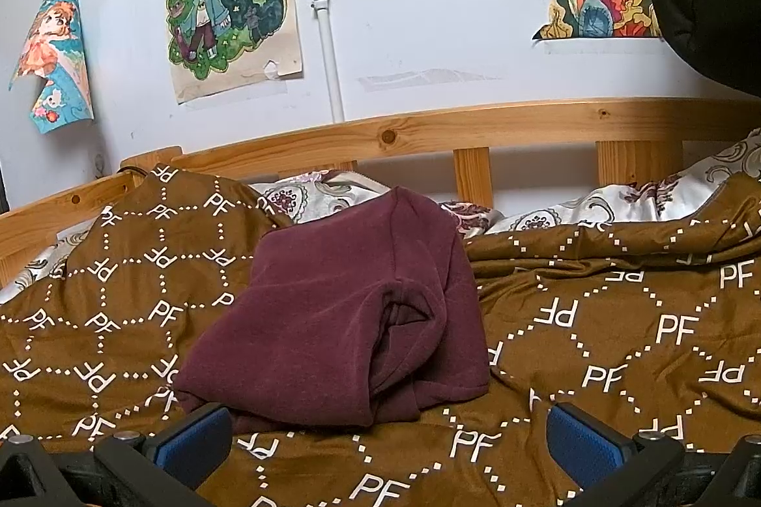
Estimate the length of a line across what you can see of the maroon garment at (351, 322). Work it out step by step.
True span ≈ 24.6 cm
Opposite edges: (174, 385), (473, 280)
Span in pixels = √((473 − 174)² + (385 − 280)²) = 317 px
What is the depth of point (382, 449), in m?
0.323
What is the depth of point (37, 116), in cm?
62.2
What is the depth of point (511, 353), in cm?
37.6
